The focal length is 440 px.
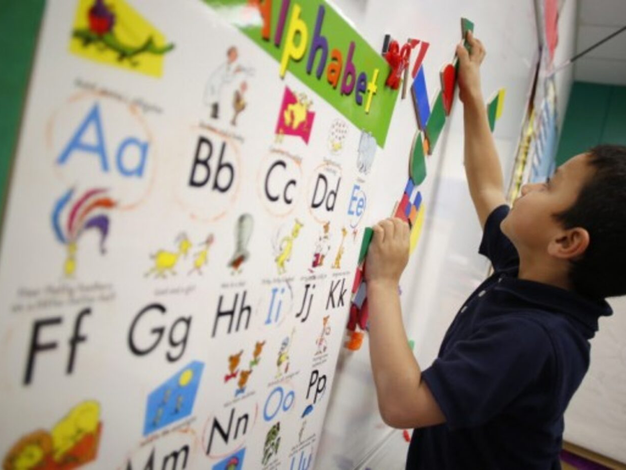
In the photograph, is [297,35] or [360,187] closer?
[297,35]

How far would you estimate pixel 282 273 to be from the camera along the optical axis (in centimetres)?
41

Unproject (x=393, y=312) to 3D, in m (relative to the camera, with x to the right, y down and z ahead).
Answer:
(0.11, 0.10, 0.58)

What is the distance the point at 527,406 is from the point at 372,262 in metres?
0.26

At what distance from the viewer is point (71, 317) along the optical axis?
0.25 meters

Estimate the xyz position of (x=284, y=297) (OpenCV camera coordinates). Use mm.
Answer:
(-27, 60, 427)

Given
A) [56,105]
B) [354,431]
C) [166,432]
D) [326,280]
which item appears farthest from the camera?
[354,431]

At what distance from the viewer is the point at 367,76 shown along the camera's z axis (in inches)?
18.0

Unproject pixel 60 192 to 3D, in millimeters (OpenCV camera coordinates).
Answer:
(-126, -21, 229)

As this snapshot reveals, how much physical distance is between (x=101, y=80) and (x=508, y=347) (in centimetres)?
47

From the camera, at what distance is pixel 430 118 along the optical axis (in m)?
0.66

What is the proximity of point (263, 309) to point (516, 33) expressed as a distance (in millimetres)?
941

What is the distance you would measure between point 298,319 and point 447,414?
20 cm

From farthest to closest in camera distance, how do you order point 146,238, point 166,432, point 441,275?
point 441,275, point 166,432, point 146,238

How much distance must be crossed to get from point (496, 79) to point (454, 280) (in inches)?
18.4

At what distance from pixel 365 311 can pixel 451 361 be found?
0.50 feet

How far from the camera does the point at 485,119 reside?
0.81 metres

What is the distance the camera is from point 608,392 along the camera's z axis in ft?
6.15

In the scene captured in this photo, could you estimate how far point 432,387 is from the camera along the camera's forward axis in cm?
50

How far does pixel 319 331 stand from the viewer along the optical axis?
512 mm

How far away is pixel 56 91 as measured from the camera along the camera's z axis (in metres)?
0.22

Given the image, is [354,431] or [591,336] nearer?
[591,336]
